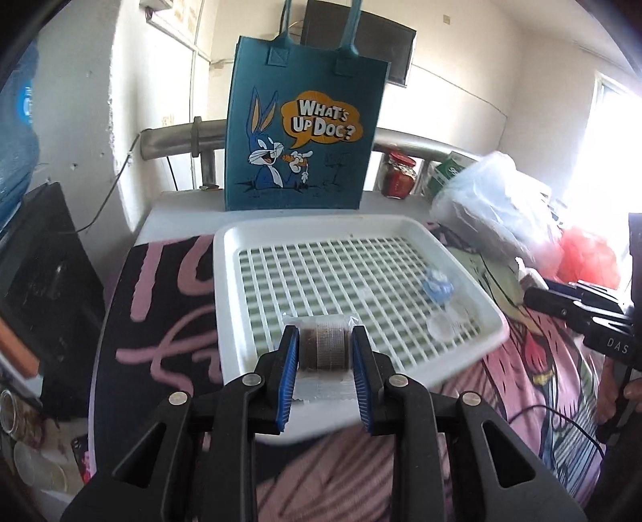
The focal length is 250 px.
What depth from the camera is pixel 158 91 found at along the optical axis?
0.34 meters

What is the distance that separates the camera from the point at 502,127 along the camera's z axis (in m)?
1.66

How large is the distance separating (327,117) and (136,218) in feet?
1.23

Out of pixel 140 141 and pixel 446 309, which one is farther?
pixel 140 141

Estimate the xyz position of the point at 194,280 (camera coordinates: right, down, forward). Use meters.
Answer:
(-0.151, 0.012, 0.263)

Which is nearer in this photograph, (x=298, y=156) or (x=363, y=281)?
(x=363, y=281)

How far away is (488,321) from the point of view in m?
0.26

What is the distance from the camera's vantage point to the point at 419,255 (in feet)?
1.18

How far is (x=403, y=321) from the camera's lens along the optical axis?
0.26m

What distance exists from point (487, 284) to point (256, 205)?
1.379 feet

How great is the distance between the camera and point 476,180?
41.3cm

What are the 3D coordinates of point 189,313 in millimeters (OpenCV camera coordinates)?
(-140, 46, 229)

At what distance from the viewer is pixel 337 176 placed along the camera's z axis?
0.43 m

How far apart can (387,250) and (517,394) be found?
0.906 ft

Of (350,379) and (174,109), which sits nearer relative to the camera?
(350,379)

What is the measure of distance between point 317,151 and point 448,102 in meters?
1.82

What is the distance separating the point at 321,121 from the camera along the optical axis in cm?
36.0

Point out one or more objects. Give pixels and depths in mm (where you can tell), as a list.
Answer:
- white tray (226, 313): 200 mm
- metal pipe (180, 138): 353 mm
- clear packet (324, 348)
